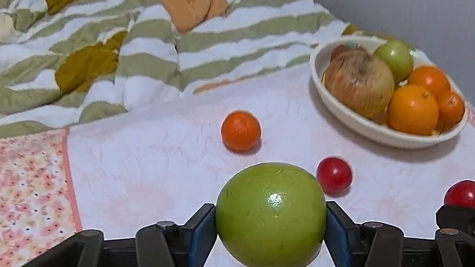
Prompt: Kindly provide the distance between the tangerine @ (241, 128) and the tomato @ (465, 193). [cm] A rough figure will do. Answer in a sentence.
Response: Measured point to point, the tangerine @ (241, 128) and the tomato @ (465, 193) are 19 cm apart.

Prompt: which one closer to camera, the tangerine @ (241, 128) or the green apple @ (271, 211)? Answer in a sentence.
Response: Of the tangerine @ (241, 128) and the green apple @ (271, 211), the lower depth value goes to the green apple.

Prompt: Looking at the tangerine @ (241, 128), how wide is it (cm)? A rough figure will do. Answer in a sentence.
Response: The tangerine @ (241, 128) is roughly 4 cm across.

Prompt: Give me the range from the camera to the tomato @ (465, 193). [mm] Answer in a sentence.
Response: The distance from the camera to the tomato @ (465, 193) is 188 mm.

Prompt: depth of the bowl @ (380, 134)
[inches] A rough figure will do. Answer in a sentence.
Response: The camera sees the bowl @ (380, 134) at a depth of 13 in.

